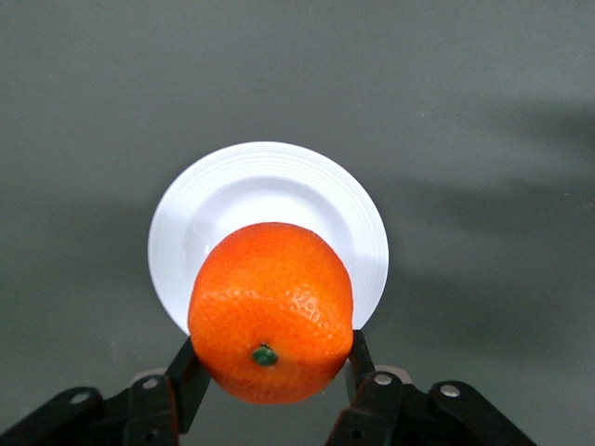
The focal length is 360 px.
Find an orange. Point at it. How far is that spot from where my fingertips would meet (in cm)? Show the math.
Where the fingertips would meet: pixel (277, 363), depth ≈ 16.4 cm
Orange: pixel (271, 302), depth ≈ 12.1 cm
Ahead = object depth - fingertip depth = 12.1 - 16.4 = -4.3 cm
Right of the fingertips ≈ 0.1 cm
Down from the fingertips ≈ -3.7 cm
Distance = √(ahead² + right² + down²) = √((-4.3)² + 0.1² + (-3.7)²) = 5.7 cm
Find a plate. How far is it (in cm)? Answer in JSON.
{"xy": [248, 183], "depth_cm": 32.8}
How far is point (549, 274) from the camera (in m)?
0.36
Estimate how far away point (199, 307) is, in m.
0.13
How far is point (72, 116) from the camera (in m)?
0.33
